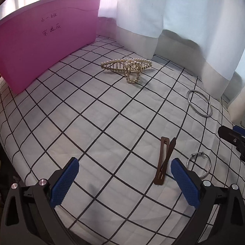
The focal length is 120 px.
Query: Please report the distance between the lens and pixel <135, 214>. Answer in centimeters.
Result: About 11 centimeters
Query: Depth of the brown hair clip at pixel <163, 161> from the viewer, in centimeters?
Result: About 14 centimeters
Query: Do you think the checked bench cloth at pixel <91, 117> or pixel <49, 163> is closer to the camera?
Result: Pixel <49, 163>
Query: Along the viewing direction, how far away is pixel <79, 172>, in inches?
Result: About 5 inches
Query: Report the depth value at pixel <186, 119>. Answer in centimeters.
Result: About 18 centimeters
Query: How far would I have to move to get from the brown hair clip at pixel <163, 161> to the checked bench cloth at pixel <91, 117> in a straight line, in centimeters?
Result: About 12 centimeters
